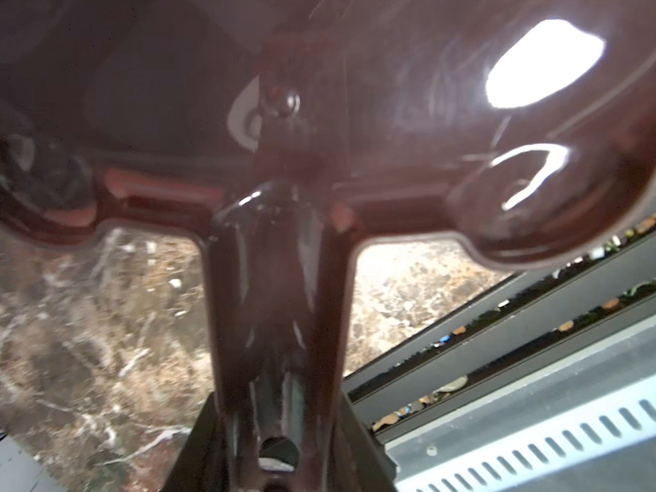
Query: Checking: how far is the point at 86,328 from my camera right now?
a. 27 centimetres
b. 11 centimetres
c. 17 centimetres
Result: a
Query: From this vantage point, how far off is the point at 115,316?
a. 12 centimetres
b. 26 centimetres
c. 124 centimetres
d. 57 centimetres
Result: b
Query: How far from the point at 86,328 is the point at 128,386?
a. 6 centimetres
b. 10 centimetres
Result: a
Query: The point at 568,440 and the point at 128,386: which one is nearer to the camera?
a. the point at 128,386
b. the point at 568,440
Result: b
Query: How far back from the lens is the point at 558,407?
a. 24 centimetres
b. 53 centimetres
c. 116 centimetres
Result: a
Query: What's the distance to the point at 598,392 from the camera position?
a. 15 centimetres
b. 38 centimetres
c. 24 centimetres
Result: c
